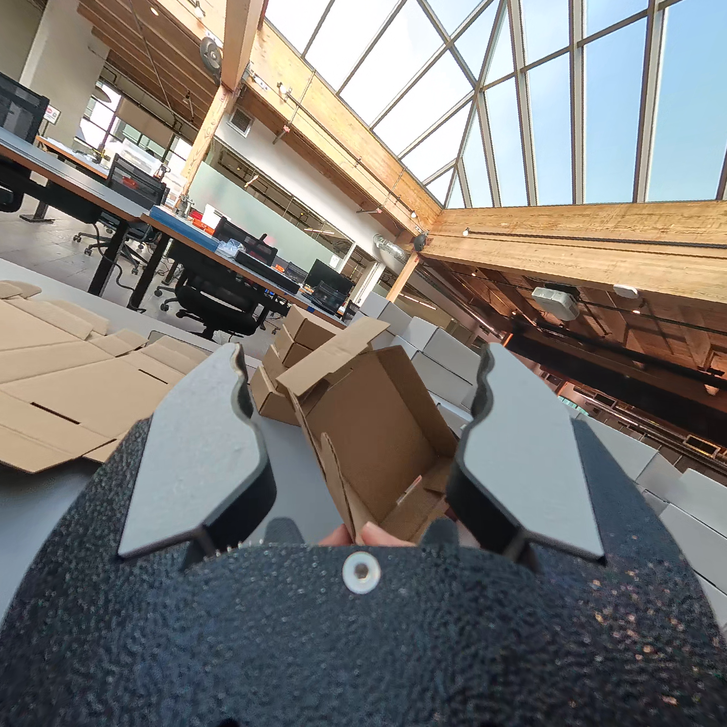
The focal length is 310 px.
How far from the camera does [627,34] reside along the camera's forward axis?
339.2 cm

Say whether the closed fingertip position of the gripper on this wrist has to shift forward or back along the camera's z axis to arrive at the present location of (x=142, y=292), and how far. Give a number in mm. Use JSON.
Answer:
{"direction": "forward", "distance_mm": 1633}

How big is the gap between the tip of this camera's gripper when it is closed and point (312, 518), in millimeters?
273

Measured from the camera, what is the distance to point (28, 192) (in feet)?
4.136

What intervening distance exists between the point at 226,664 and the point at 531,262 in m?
5.858

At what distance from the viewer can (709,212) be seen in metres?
3.448

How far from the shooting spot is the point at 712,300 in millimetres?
3134

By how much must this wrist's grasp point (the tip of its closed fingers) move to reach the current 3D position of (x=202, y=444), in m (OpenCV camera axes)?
(-0.039, 0.031, -0.068)

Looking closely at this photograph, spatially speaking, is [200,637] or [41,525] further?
[41,525]

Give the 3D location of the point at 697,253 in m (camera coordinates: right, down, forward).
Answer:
(3.700, -1.214, 3.377)

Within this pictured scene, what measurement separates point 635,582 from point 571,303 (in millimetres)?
5722

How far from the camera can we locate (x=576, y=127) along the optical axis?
4249 mm

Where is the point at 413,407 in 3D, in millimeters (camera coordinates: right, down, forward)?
(56, 49, 345)

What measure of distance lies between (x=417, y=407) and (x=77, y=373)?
373mm

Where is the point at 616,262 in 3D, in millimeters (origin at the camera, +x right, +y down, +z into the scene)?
(3297, -1321, 3979)

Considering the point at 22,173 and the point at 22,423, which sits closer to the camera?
the point at 22,423

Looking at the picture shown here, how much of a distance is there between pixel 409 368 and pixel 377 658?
286mm

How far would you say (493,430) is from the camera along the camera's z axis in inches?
3.13

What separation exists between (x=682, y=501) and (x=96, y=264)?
3.995 m

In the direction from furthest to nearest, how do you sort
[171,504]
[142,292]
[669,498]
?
[142,292], [669,498], [171,504]

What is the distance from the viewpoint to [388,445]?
321 mm

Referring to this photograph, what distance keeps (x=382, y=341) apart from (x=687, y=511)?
1.718 ft

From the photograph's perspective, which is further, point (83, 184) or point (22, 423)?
point (83, 184)

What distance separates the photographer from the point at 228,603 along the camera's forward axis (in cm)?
4.5

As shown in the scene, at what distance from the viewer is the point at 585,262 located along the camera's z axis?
4.266 metres

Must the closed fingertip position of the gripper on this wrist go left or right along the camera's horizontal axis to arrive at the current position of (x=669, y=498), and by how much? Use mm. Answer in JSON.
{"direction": "right", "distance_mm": 423}

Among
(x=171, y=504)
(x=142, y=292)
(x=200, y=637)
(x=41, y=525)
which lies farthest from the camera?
(x=142, y=292)
